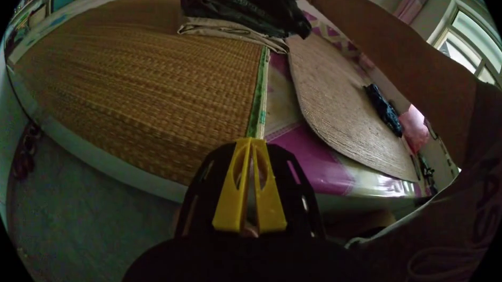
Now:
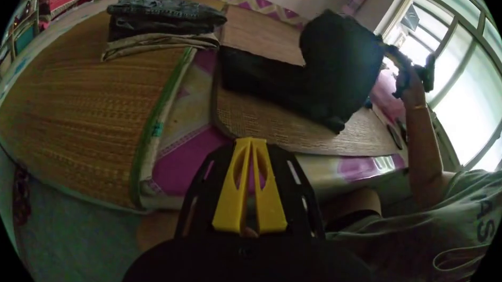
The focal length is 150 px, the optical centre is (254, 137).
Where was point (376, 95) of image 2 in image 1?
[404, 126]
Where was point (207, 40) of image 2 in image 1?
[280, 44]
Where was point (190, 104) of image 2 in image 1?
[278, 100]
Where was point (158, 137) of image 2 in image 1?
[262, 124]
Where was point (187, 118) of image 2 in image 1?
[279, 113]
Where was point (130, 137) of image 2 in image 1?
[236, 117]
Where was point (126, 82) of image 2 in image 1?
[216, 61]
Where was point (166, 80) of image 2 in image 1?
[256, 72]
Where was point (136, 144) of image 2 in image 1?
[245, 125]
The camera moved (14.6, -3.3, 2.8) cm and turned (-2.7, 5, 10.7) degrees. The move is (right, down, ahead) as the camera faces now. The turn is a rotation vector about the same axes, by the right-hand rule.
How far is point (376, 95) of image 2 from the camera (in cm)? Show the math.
In image 1: (404, 126)
Lens distortion: too large to triangulate
Depth ≈ 93.2 cm
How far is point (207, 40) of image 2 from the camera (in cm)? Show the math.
In image 1: (280, 44)
Lens distortion: too large to triangulate
Depth ≈ 44.0 cm
